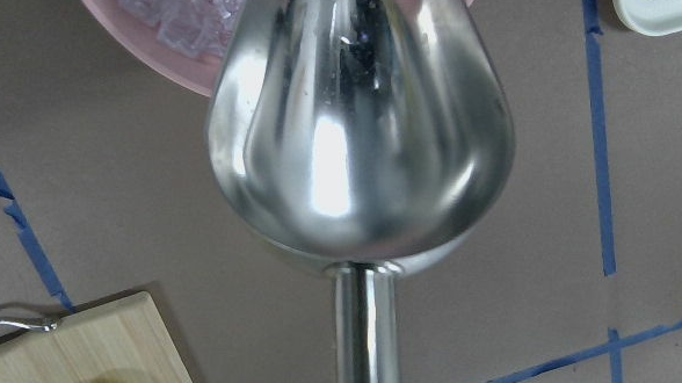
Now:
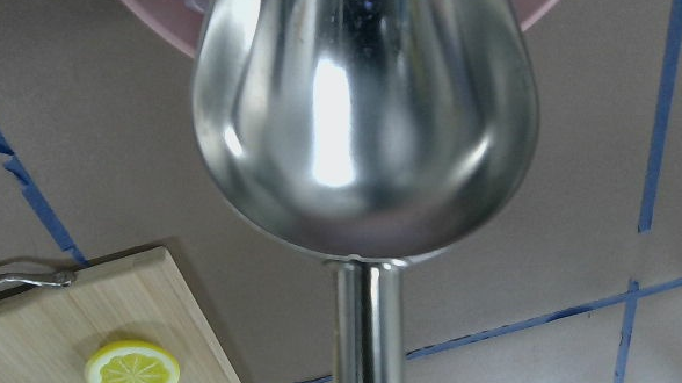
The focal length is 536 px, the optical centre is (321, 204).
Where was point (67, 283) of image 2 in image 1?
[53, 326]
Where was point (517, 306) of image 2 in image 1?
[499, 358]
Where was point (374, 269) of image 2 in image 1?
moved
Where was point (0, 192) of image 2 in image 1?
out of view
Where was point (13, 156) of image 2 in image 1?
[13, 200]
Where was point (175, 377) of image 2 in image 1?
out of view
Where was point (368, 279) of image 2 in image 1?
moved
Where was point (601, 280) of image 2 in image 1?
[578, 328]
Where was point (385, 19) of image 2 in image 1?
moved
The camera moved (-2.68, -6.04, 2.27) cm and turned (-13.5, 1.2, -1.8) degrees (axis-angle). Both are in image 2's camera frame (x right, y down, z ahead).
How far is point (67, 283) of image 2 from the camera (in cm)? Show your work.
Match in image 1: (53, 326)
Lens distortion: small
Without the rotation = (53, 326) rotated by (13.5, -1.2, 1.8) degrees = (44, 190)
Parallax in y = 190 - 283 = -93 px
Pixels from centre = 190 - 204 = -14 px
Depth = (focal length * move down - pixels from centre * move ahead) / parallax = (536 * (-6.04) - (-14) * 2.27) / (-93) = (-3237.44 - (-31.78)) / (-93) = -3205.66 / (-93) = 34.5 cm
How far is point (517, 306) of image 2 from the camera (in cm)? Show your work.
Match in image 1: (499, 358)
Lens distortion: small
Without the rotation = (499, 358) rotated by (13.5, -1.2, 1.8) degrees = (477, 232)
Parallax in y = 232 - 306 = -74 px
Pixels from centre = 232 - 204 = 28 px
Depth = (focal length * move down - pixels from centre * move ahead) / parallax = (536 * (-6.04) - 28 * 2.27) / (-74) = (-3237.44 - 63.56) / (-74) = -3301 / (-74) = 44.6 cm
